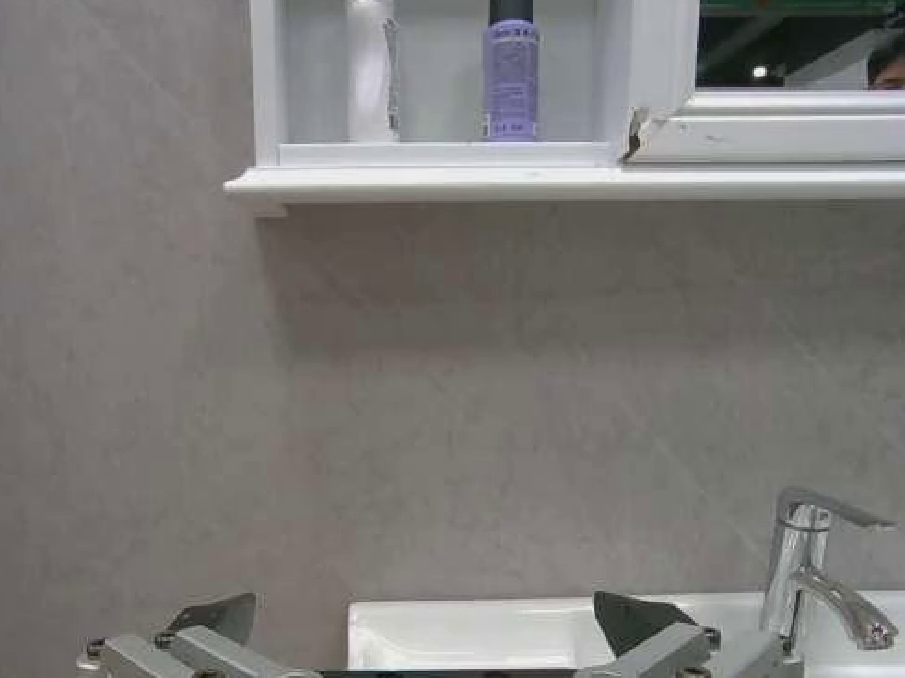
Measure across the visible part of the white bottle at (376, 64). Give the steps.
Real size ≈ 3.6 cm
Edges: (350, 65), (397, 64)
Apparent size = sqrt((397 - 350)^2 + (65 - 64)^2) = 47 px
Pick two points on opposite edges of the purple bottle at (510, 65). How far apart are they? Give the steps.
Real size ≈ 4.0 cm
Edges: (485, 65), (537, 65)
Apparent size = 537 - 485 = 52 px
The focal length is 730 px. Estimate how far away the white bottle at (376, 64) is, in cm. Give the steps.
Distance from the camera = focal length * real size / apparent size = 730 * 3.6 / 47 = 55.9 cm
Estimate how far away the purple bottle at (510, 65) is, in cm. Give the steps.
Distance from the camera = focal length * real size / apparent size = 730 * 4.0 / 52 = 56.2 cm
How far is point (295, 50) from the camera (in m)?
0.62
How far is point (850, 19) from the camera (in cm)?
55.7
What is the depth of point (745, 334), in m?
0.68
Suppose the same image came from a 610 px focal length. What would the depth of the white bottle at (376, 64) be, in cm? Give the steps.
Distance from the camera = focal length * real size / apparent size = 610 * 3.6 / 47 = 46.7 cm
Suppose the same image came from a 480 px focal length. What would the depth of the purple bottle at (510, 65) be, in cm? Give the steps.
Distance from the camera = focal length * real size / apparent size = 480 * 4.0 / 52 = 36.9 cm
